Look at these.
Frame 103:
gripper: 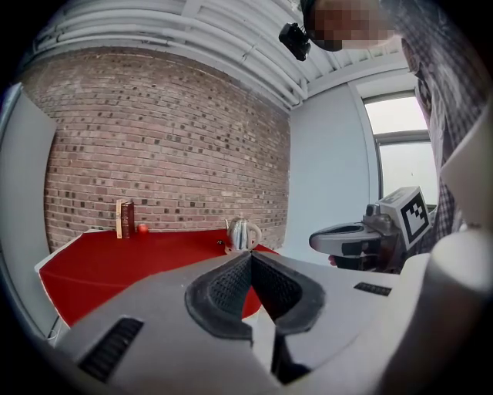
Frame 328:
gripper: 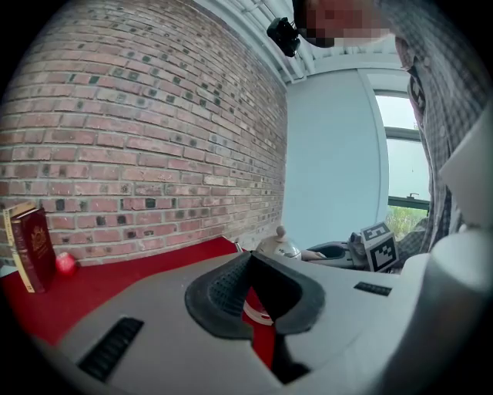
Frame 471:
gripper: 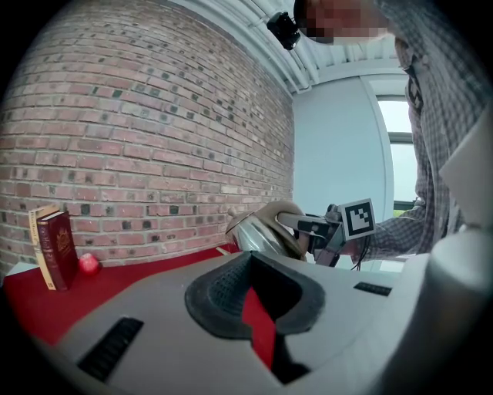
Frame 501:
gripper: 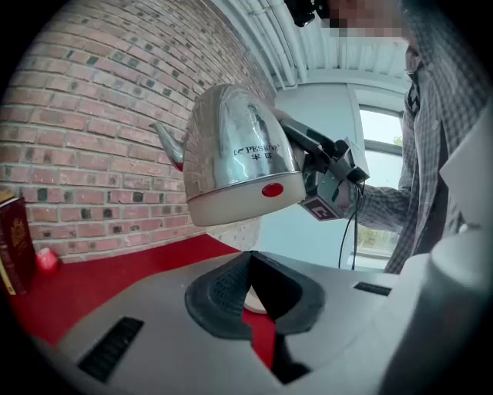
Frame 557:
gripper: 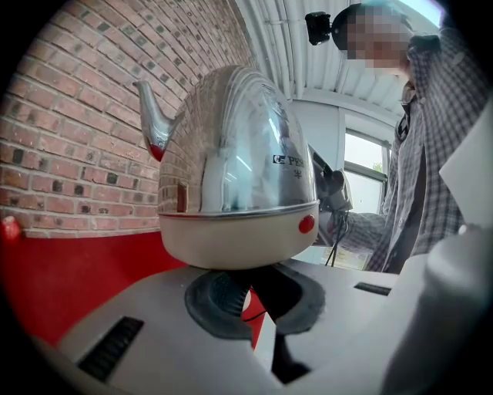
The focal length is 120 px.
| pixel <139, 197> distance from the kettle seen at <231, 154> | 558 mm |
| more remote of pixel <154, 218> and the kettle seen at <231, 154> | Pixel <154, 218> |
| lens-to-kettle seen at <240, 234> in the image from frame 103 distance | 616 mm |
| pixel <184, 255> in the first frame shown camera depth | 512 mm |
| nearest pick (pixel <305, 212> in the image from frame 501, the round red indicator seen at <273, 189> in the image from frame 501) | The round red indicator seen at <273, 189> in the image from frame 501 |
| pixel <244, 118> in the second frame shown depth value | 739 mm |
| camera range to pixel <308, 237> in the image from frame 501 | 1244 mm |
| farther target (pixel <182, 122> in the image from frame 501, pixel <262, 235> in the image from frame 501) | Pixel <262, 235> in the image from frame 501 |
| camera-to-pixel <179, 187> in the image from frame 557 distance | 78 mm |
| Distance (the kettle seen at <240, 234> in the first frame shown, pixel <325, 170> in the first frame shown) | 1304 mm |
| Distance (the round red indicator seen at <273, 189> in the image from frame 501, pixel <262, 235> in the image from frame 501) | 1537 mm |
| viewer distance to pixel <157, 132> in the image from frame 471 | 383 mm |
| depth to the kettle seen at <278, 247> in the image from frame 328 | 232 mm |
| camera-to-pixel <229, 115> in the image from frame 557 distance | 74 mm |
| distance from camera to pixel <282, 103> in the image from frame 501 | 1374 mm |
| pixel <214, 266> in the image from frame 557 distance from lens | 69 mm |
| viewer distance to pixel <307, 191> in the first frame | 1461 mm |
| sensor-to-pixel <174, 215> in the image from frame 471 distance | 472 mm |
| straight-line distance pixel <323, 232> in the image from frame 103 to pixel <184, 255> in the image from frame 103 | 617 mm |
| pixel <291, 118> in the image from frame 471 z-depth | 1322 mm |
